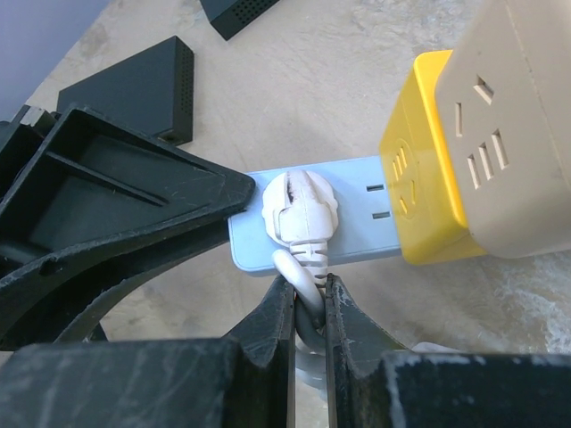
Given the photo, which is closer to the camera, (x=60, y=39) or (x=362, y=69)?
(x=362, y=69)

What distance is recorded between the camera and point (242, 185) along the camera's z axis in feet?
0.540

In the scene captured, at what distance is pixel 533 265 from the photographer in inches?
7.86

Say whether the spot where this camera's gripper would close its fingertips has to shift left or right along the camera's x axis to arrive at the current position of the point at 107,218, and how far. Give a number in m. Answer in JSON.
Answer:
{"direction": "left", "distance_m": 0.083}

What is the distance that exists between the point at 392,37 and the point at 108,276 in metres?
0.249

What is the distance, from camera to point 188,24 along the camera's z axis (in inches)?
15.90

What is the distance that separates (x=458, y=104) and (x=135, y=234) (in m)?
0.124

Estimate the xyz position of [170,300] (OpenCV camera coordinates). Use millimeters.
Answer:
(-89, 68, 311)

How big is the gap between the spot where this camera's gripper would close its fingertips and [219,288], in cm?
15.9

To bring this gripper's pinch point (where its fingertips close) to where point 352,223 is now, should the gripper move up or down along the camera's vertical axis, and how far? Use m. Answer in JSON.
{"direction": "up", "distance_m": 0.024}

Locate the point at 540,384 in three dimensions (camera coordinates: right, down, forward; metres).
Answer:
(0.021, 0.014, 0.030)

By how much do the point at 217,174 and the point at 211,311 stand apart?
15.4 centimetres

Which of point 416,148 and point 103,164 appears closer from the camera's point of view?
point 416,148

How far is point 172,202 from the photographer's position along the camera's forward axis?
0.536 ft

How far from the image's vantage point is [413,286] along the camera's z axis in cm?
22.7

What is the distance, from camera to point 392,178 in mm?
154

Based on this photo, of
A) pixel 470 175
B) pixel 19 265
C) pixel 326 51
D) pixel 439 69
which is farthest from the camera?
pixel 326 51

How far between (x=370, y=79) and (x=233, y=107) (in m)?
0.122

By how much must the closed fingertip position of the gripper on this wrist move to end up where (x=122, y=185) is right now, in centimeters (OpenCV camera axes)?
(-7.6, -4.0, 1.4)

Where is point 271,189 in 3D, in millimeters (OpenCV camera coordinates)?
(-5, -10, 155)

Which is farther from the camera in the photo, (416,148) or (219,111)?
(219,111)

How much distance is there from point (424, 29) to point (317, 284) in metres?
0.231

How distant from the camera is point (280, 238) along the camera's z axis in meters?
0.146

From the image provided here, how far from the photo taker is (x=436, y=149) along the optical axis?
10.7cm

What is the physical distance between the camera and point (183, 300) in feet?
1.003

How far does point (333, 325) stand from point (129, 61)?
377mm

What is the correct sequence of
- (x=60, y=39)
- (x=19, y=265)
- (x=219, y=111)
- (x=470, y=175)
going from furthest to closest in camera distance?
(x=60, y=39) > (x=219, y=111) > (x=19, y=265) > (x=470, y=175)
